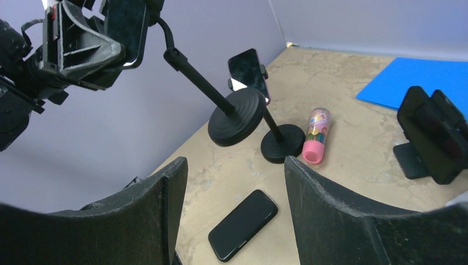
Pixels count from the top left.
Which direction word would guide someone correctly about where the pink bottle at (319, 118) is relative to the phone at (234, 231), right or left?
Right
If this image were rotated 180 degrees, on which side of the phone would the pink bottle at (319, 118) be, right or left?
Left
